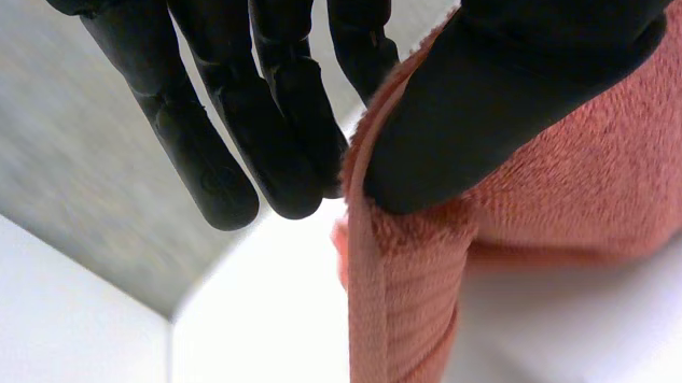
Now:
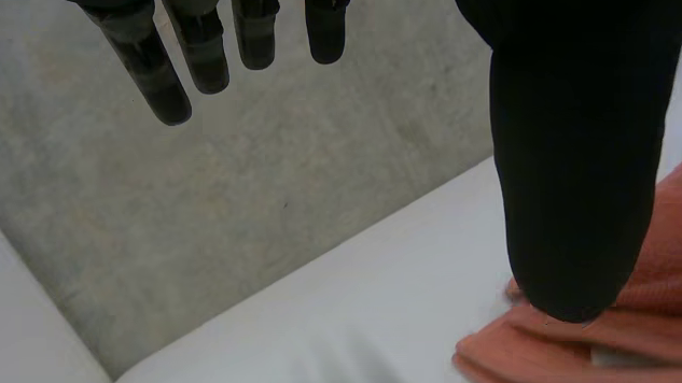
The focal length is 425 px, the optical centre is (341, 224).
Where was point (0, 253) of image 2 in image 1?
[32, 245]
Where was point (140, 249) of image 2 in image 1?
[149, 205]
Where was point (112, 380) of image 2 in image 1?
[168, 319]
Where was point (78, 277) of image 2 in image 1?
[105, 245]
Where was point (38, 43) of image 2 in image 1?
out of view
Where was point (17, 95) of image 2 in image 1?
out of view
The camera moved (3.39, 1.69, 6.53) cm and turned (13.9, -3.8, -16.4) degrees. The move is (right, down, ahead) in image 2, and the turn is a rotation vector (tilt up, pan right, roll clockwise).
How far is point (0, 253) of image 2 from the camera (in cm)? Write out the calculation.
Same point in image 1: (32, 245)
Lens distortion: small
Corrected for the turn = (32, 245) rotated by (-13.9, 3.8, 16.4) degrees = (60, 263)
Shift in x = 60 - 0 = 60 px
Pixels from centre = 60 - 341 = -281 px
Depth = (focal length * move right - pixels from centre * move ahead) / shift = (425 * 3.39 - (-281) * 6.53) / 60 = (1440.75 - (-1834.93)) / 60 = 3275.68 / 60 = 54.6 cm
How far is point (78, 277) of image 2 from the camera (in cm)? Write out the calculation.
Same point in image 1: (105, 245)
Lens distortion: small
Corrected for the turn = (105, 245) rotated by (-13.9, 3.8, 16.4) degrees = (125, 283)
Shift in x = 125 - 78 = 47 px
Pixels from centre = 125 - 341 = -216 px
Depth = (focal length * move right - pixels from centre * move ahead) / shift = (425 * 3.39 - (-216) * 6.53) / 47 = (1440.75 - (-1410.48)) / 47 = 2851.23 / 47 = 60.7 cm
